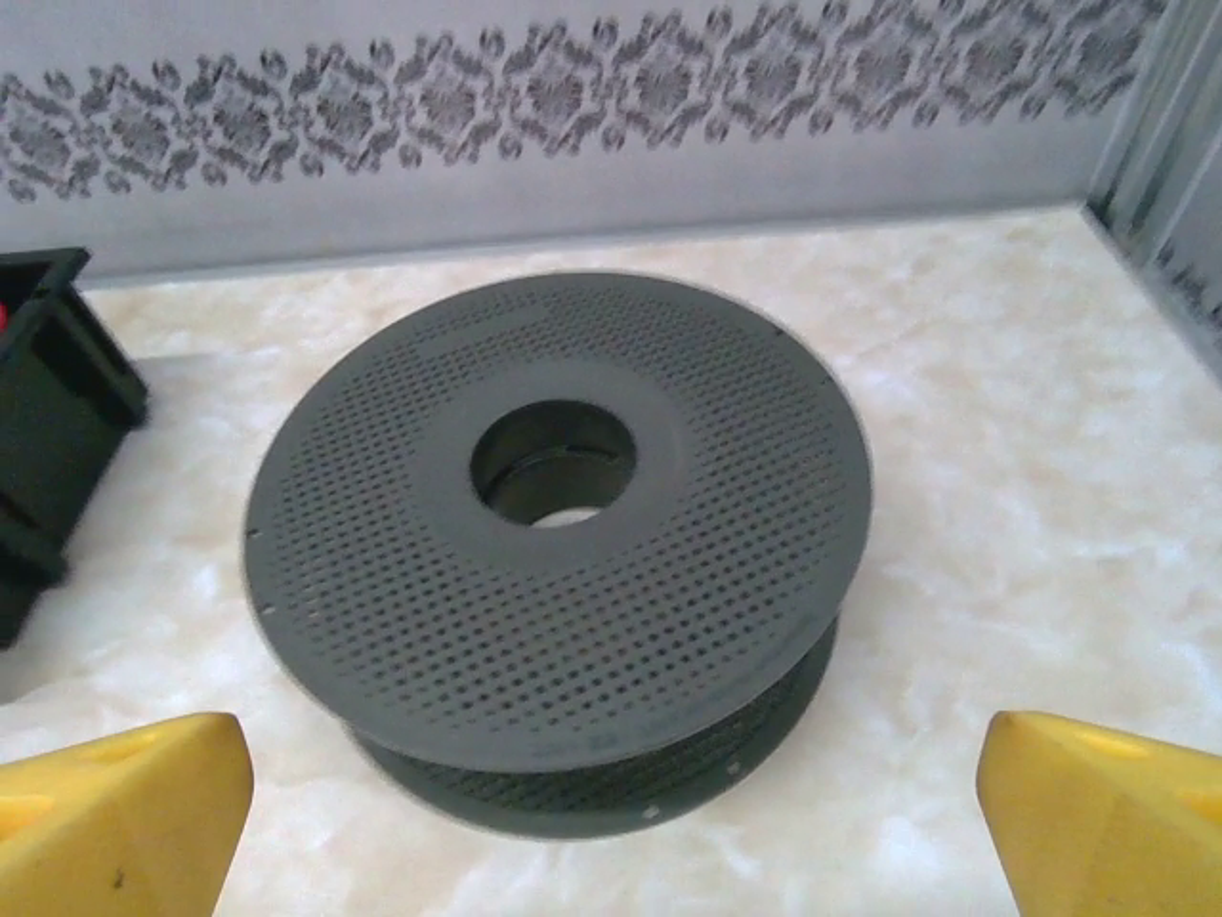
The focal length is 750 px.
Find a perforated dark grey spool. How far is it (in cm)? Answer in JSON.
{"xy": [485, 648], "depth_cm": 20.0}
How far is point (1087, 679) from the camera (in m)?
0.25
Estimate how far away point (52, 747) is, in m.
0.26
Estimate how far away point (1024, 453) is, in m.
0.31
